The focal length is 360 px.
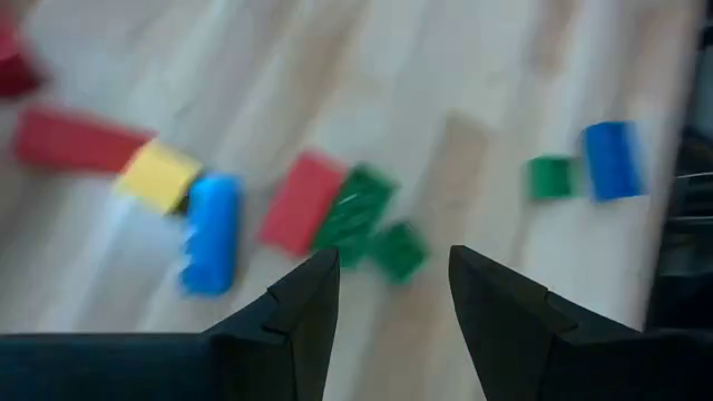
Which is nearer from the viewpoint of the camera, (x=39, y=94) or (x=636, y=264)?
(x=39, y=94)

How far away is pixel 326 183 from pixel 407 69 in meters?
0.12

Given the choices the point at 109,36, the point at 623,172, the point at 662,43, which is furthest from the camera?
the point at 662,43

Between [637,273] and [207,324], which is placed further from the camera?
[637,273]

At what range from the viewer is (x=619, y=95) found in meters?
0.34

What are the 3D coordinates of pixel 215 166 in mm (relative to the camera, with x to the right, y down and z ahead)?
(-91, -24, 229)

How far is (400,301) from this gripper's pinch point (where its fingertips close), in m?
0.15

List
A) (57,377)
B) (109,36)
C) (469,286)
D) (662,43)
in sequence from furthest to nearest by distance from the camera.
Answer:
(662,43), (109,36), (469,286), (57,377)

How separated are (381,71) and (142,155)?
0.561ft

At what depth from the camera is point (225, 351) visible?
0.04 metres

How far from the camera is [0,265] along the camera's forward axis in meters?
0.19

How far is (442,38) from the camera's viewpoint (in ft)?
0.95

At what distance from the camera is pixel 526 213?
0.959ft

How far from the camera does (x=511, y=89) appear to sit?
30.3 cm

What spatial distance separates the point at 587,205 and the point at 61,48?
39.9 centimetres

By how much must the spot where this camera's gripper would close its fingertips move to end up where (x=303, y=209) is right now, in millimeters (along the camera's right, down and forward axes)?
(-43, -16, 102)

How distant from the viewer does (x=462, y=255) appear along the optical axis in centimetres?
9.6

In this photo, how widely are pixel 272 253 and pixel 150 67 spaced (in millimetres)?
140

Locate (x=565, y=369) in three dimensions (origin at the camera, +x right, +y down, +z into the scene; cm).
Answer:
(3.0, 2.4, 5.3)

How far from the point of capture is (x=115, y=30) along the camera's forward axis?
0.725 ft

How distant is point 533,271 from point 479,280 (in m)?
0.24

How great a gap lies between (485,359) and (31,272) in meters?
0.24

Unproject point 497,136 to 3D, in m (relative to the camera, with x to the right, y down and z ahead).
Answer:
(0.112, -0.055, 0.293)

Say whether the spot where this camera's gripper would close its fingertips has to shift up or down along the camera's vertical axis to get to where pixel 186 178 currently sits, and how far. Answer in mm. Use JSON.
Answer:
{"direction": "up", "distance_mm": 33}

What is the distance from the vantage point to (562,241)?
29.9 centimetres

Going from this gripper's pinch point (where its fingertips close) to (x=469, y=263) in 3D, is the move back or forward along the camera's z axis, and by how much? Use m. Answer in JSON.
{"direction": "back", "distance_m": 0.020}
